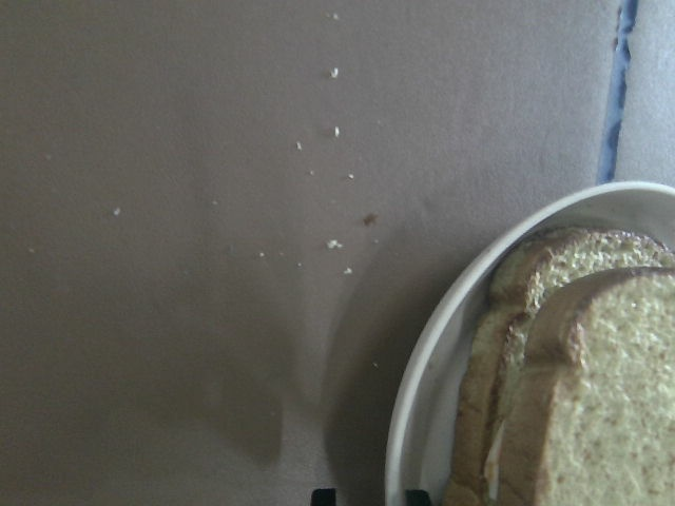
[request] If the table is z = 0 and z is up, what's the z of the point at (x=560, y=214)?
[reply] ~1.8cm.
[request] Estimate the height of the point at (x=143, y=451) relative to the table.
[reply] ~0.0cm.
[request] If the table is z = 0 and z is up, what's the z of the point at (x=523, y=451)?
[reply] ~4.9cm.
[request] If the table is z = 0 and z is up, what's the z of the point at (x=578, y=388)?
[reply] ~5.5cm.
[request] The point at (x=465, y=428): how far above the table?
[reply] ~1.8cm.
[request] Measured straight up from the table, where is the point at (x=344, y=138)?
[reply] ~0.0cm.
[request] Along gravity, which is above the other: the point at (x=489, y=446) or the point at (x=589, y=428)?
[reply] The point at (x=589, y=428).
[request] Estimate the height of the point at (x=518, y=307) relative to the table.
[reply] ~2.5cm.
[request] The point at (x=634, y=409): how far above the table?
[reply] ~5.8cm.
